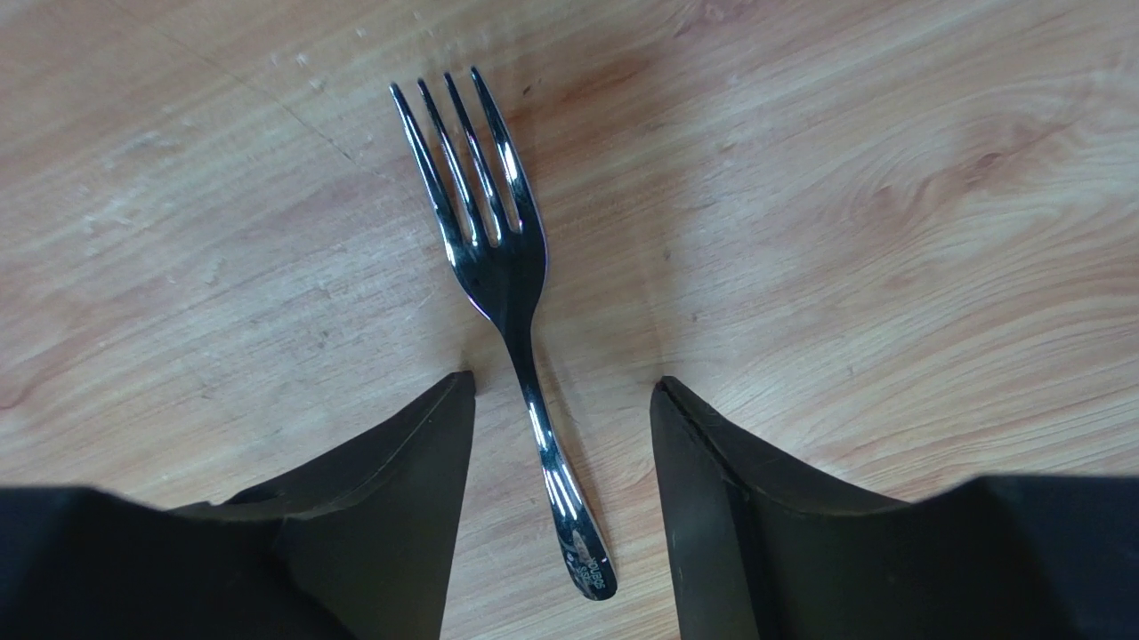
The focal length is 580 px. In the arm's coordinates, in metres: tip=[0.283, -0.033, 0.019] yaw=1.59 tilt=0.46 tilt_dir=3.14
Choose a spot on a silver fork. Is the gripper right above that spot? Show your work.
Silver fork: pixel (501, 267)
Going straight down, the gripper lands at: (559, 380)
Gap right in the image ≈ -0.012 m
Gap up in the image ≈ 0.033 m
Image right, in the arm's axes = (cos(yaw), sin(yaw)) = (cos(1.59), sin(1.59)) = (-0.019, 1.000)
Image up, in the arm's axes = (-sin(yaw), cos(yaw)) = (-1.000, -0.019)
Move = gap right × image right + gap up × image up = -0.012 × (-0.019, 1.000) + 0.033 × (-1.000, -0.019) = (-0.033, -0.013) m
Target = tip + move = (0.283, -0.033) + (-0.033, -0.013) = (0.250, -0.046) m
Distance to move = √((-0.033)² + (-0.013)²) = 0.035 m
Lined up (within 0.02 m)? 0.035 ≥ 0.02, so no
